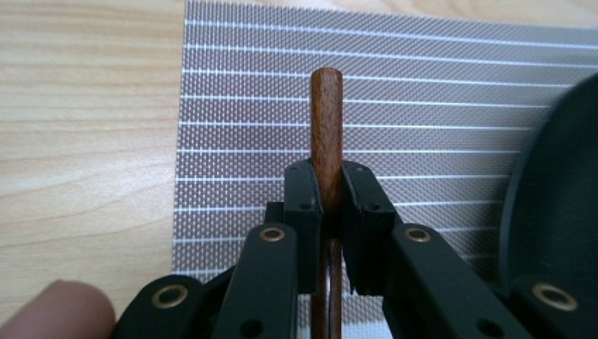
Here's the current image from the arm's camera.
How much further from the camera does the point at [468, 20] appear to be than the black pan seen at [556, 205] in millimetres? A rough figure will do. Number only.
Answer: 28
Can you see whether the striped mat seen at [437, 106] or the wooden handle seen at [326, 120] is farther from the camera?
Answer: striped mat
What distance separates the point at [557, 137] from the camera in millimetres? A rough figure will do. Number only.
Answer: 138
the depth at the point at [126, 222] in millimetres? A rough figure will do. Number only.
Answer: 127
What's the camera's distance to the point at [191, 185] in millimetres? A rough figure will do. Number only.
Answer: 133
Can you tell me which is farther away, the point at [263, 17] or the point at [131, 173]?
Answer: point at [263, 17]
